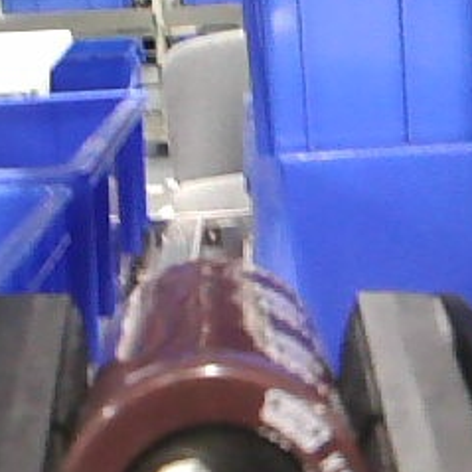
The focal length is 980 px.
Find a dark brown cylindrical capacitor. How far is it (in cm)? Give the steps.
Location: (212, 449)
Edges: (76, 429), (354, 429)
Size in the image = 354 − 76 = 278 px
True size ≈ 2.7 cm
Depth = focal length × true size / size in the image = 980 × 2.7 / 278 = 9.5 cm
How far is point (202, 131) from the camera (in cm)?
164.7
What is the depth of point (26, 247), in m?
0.507
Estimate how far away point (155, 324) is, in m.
0.112
